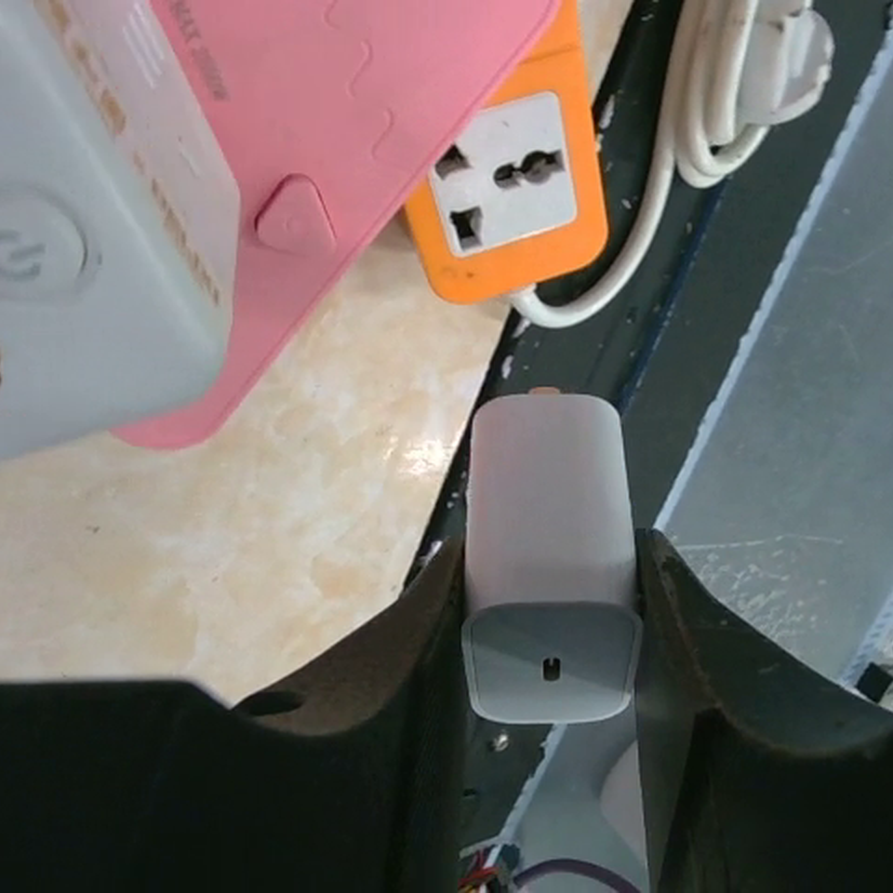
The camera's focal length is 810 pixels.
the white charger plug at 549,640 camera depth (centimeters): 12
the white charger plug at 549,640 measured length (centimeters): 5
